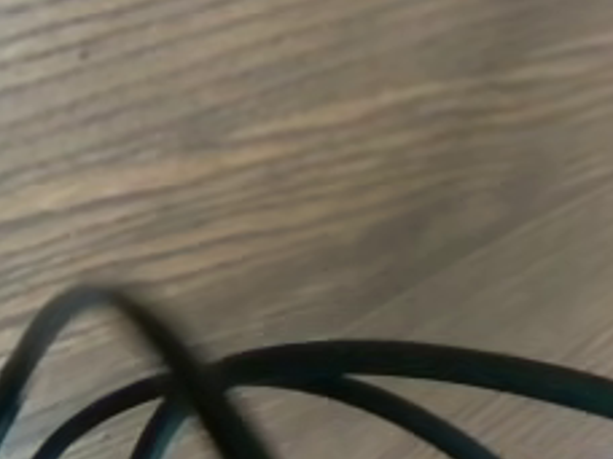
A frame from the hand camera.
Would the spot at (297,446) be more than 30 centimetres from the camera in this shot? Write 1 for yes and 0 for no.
1

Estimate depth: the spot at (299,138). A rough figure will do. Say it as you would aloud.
thirty-four centimetres

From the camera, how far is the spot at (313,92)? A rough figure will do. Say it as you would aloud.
thirty-four centimetres

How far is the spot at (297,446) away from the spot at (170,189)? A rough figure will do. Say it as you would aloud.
thirteen centimetres

